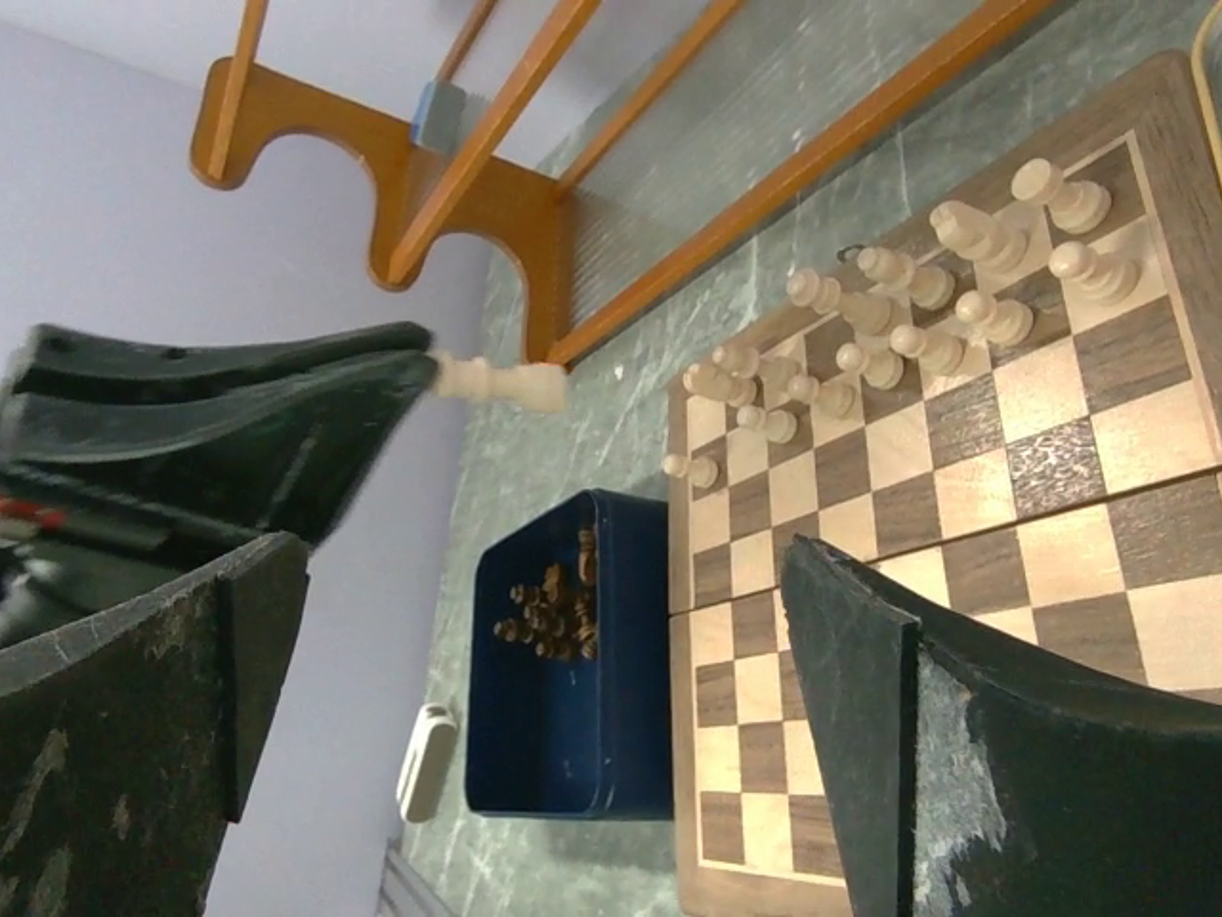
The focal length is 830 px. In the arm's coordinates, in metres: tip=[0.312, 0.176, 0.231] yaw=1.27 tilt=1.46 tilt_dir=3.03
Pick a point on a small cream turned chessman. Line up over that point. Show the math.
Small cream turned chessman: pixel (1074, 199)
Going straight down, the gripper lands at: (1153, 678)
Offset right in the image ≈ 0.029 m (measured in the arm's xy plane; from this camera angle, the point appears left of the landing spot)
Offset up in the image ≈ 0.152 m
Image right, in the arm's axes = (cos(yaw), sin(yaw)) = (cos(1.27), sin(1.27)) = (0.296, 0.955)
Image up, in the arm's axes = (-sin(yaw), cos(yaw)) = (-0.955, 0.296)
Move = offset right × image right + offset up × image up = 0.029 × (0.296, 0.955) + 0.152 × (-0.955, 0.296) = (-0.137, 0.073) m
New position = tip + move = (0.312, 0.176) + (-0.137, 0.073) = (0.175, 0.249) m
Distance to move = √((-0.137)² + 0.073²) = 0.155 m
Lined up before the move (within 0.02 m)? 0.155 ≥ 0.02, so no
